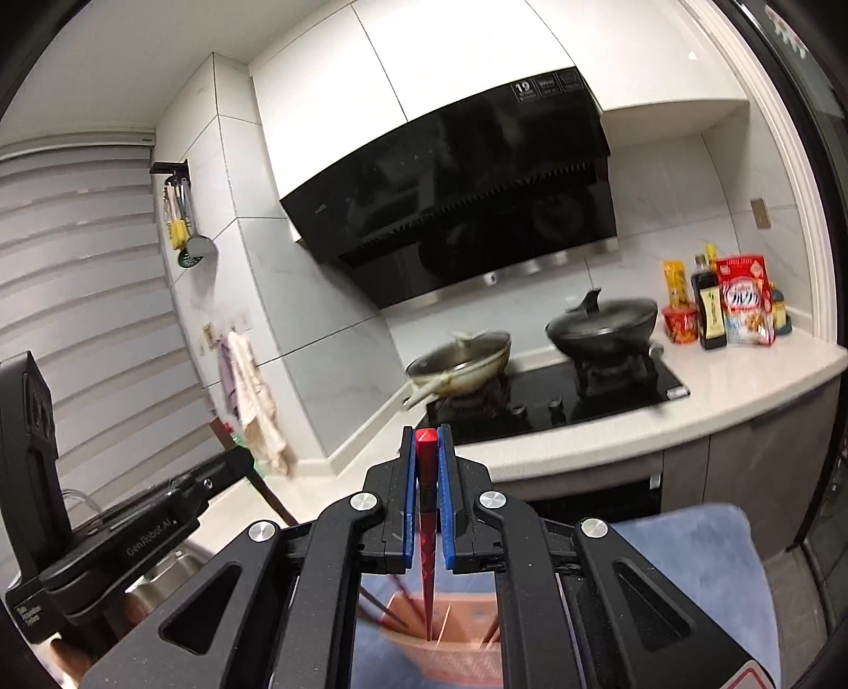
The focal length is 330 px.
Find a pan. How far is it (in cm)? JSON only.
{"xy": [460, 367], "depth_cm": 83.9}
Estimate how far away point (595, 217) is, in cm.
82.9
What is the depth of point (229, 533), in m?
0.662
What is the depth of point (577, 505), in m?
0.630
